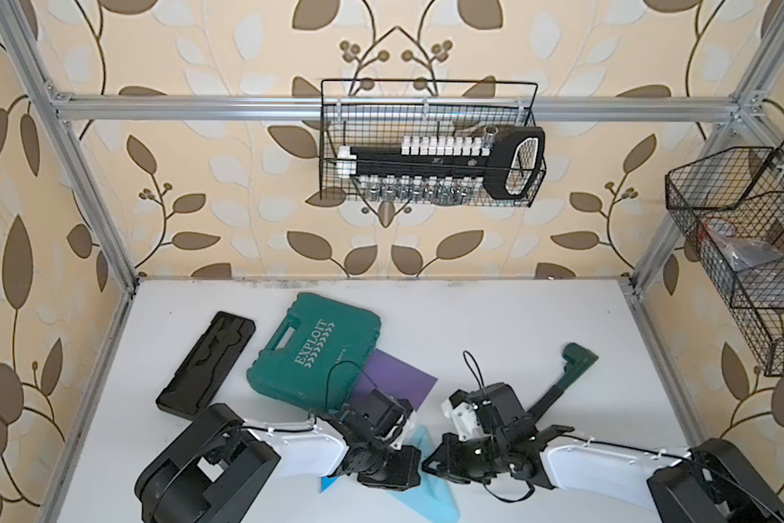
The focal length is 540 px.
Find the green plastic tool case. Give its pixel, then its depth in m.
(317, 357), 1.030 m
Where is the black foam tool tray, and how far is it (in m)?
(197, 383), 1.037 m
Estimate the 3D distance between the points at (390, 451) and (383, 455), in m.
0.021
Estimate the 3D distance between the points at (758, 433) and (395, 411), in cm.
63.9
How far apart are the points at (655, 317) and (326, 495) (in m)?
0.857
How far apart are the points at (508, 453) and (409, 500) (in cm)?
23.4
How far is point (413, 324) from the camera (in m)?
1.133
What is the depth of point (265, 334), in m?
1.138
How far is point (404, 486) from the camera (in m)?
0.815
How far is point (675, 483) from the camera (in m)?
0.478
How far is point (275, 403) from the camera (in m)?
0.998
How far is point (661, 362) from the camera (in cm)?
110.5
